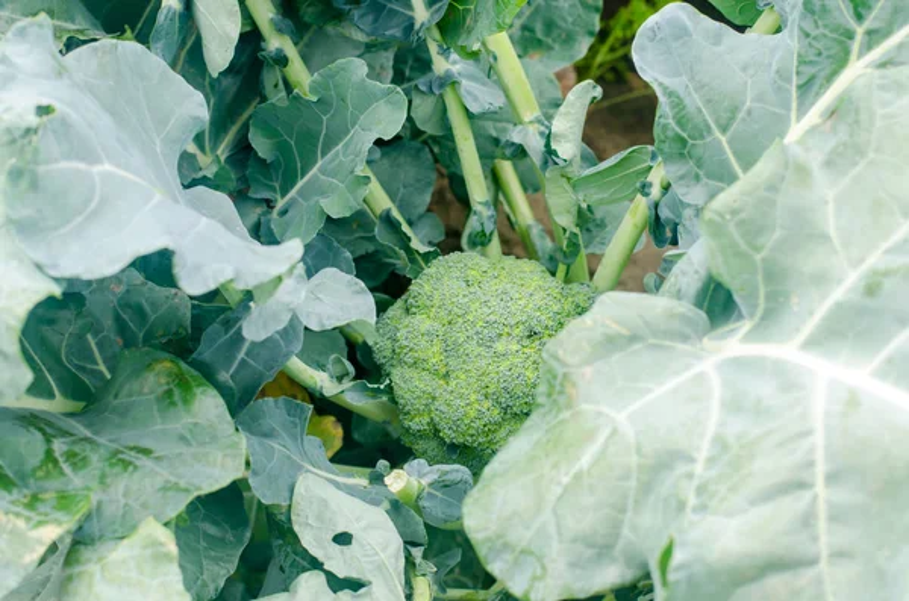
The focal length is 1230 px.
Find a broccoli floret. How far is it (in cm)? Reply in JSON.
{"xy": [471, 351], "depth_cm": 75.5}
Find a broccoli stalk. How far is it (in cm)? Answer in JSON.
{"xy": [532, 120], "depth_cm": 79.5}
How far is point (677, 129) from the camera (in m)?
0.673
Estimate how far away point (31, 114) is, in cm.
56.0
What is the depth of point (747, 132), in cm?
66.6
